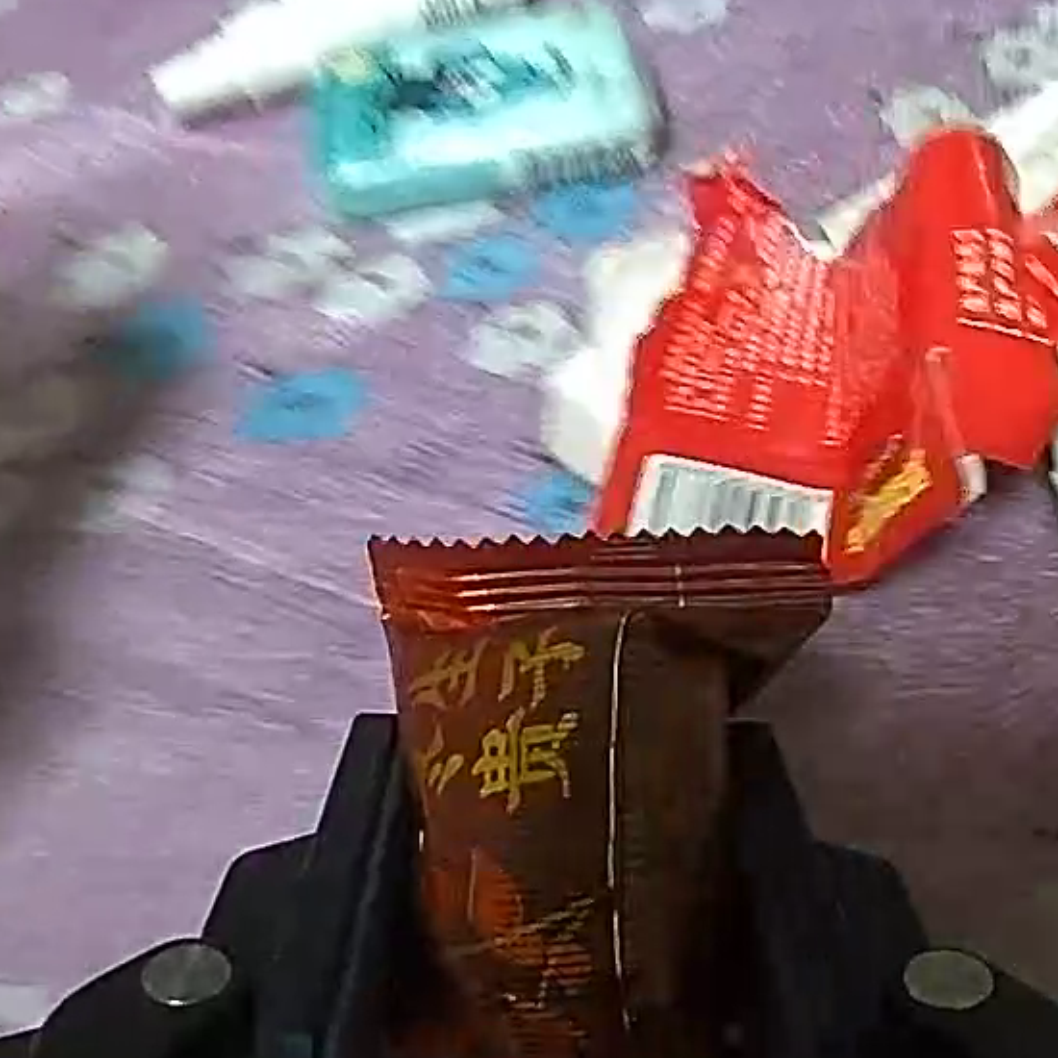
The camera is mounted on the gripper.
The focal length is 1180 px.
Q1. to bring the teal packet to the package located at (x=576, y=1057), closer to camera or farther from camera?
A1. Closer

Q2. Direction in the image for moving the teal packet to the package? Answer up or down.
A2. Down

